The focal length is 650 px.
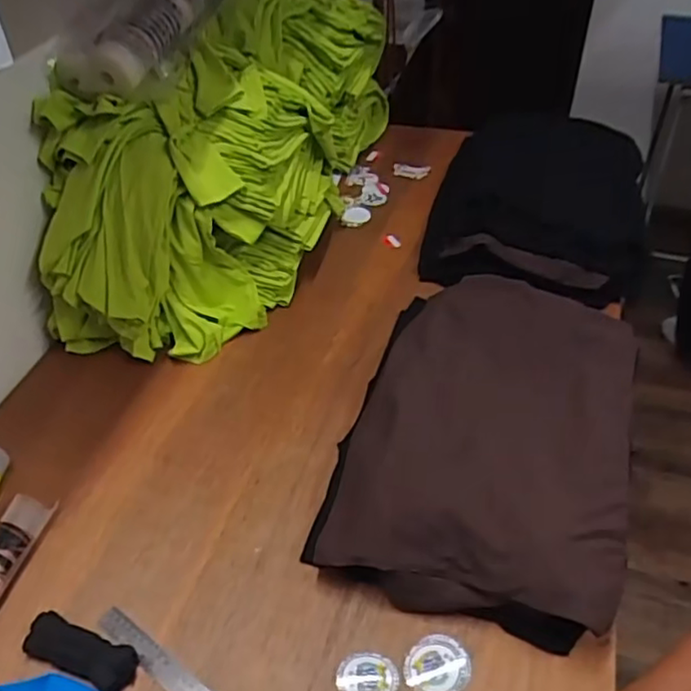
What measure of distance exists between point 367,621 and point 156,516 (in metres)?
0.30

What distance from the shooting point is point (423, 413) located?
87.4 centimetres

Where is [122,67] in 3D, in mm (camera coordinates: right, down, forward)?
(-328, -408, 953)

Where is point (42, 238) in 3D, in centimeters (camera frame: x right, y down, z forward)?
(-47.0, -16.5, 99.3)

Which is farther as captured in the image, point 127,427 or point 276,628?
point 127,427

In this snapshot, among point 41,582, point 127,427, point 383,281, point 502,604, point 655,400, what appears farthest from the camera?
point 655,400

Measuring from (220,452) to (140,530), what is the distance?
0.15m

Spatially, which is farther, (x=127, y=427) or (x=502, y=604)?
(x=127, y=427)

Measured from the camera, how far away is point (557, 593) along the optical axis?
67.1 centimetres

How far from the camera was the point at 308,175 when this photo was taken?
1158 mm

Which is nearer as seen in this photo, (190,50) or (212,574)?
(212,574)

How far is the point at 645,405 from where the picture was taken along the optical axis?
1.97 metres

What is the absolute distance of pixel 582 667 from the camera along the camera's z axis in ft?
2.28

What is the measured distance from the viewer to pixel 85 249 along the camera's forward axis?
948 millimetres

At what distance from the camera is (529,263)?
3.638ft

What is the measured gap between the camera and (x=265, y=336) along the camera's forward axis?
41.48 inches

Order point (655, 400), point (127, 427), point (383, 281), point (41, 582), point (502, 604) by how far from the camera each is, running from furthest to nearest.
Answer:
point (655, 400) > point (383, 281) > point (127, 427) > point (41, 582) > point (502, 604)

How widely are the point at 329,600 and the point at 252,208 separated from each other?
1.923ft

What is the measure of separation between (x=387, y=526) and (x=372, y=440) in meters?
0.14

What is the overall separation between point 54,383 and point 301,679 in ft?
1.93

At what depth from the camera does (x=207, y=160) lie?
0.96 meters

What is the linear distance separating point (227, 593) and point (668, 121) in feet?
6.21

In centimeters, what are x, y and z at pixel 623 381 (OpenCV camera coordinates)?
(39.0, 5.1, 92.3)
